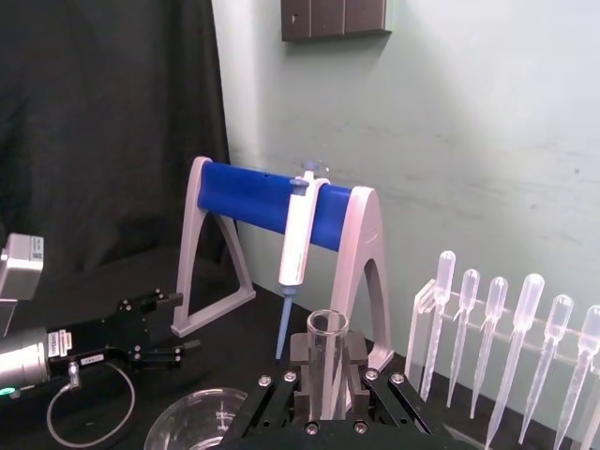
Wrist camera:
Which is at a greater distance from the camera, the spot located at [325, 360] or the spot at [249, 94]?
the spot at [249, 94]
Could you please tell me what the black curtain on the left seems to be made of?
Fabric
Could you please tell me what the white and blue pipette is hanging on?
The stand with the blue crossbar
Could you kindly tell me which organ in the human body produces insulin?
The pancreas
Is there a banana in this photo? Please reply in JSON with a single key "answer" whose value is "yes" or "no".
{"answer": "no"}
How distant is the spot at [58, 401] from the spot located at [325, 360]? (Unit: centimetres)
47.9 cm
